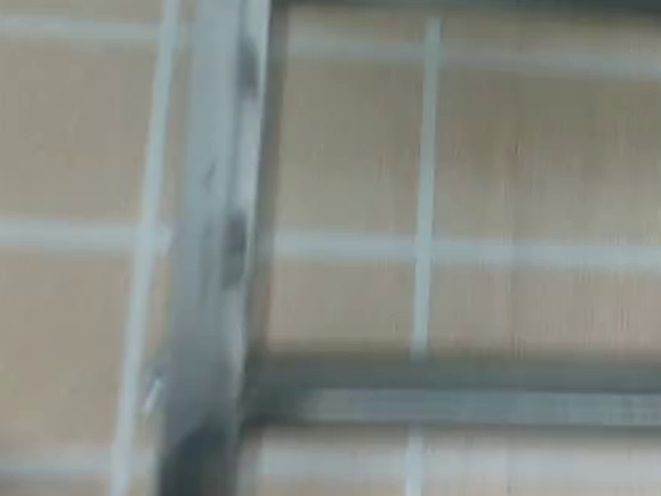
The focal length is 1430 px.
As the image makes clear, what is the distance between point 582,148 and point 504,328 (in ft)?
0.126

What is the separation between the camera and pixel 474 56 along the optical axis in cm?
27.4

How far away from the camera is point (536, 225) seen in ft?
0.866

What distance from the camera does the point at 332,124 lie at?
10.62 inches

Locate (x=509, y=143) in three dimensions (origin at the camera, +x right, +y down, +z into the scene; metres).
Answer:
(0.033, -0.020, 0.269)

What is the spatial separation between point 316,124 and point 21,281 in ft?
0.190

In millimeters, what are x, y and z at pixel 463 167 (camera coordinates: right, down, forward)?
(25, -15, 268)

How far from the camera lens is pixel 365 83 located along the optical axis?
27.2 cm

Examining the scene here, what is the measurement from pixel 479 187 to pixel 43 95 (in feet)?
0.263

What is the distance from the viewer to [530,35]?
0.275 meters

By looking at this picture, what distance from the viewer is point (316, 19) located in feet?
0.906

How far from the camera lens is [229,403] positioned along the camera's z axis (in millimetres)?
176

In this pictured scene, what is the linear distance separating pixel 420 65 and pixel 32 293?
0.264ft

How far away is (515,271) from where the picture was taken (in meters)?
0.262

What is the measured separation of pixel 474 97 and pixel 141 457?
88mm

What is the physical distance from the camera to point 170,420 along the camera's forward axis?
0.591ft

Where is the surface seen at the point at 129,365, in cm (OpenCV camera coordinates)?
(-3.4, 2.0, 25.8)
